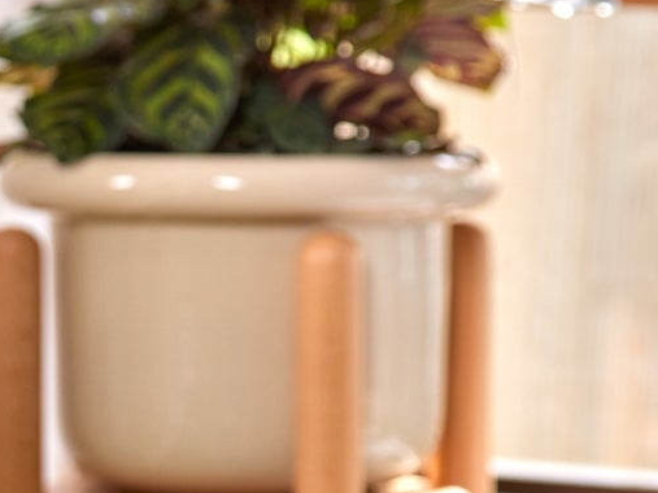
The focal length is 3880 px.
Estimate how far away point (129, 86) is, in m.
1.773
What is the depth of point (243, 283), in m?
1.774
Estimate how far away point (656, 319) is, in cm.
212.4
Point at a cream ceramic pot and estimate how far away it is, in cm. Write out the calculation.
Location: (234, 305)
Edges: (59, 340), (443, 270)
Span in the image = √((443 - 59)² + (340 - 270)²) = 390 px
Real span ≈ 18.0 cm
Distance = focal length × real span / span in the image = 3880 × 18.0 / 390 = 179.1 cm
